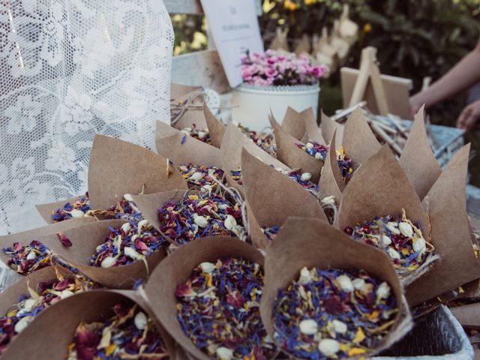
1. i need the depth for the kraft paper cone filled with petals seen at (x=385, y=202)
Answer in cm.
43.9 cm
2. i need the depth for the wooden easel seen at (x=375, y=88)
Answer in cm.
91.1 cm
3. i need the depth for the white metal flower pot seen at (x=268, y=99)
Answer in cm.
80.7 cm
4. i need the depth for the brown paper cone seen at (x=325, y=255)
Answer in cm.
39.0 cm
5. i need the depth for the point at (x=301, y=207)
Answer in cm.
43.9 cm
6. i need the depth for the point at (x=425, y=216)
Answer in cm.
43.3 cm
